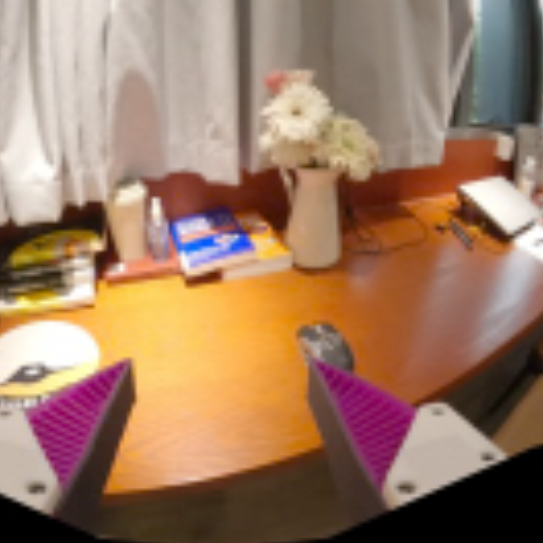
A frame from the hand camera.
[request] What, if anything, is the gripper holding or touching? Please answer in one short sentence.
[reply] The gripper does not appear to be holding or touching anything.
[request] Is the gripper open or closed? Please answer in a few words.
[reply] The gripper is open.
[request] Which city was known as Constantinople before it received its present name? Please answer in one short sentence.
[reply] The city formerly known as Constantinople is Istanbul.
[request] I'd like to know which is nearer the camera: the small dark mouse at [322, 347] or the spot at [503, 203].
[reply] the small dark mouse
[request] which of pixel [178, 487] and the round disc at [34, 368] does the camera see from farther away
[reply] the round disc at [34, 368]
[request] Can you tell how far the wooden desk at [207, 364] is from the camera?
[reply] 53.9 centimetres
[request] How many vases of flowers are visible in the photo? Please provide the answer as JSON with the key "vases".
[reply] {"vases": 1}
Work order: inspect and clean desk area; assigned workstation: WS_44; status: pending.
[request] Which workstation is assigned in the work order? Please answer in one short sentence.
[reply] The assigned workstation is WS_44.
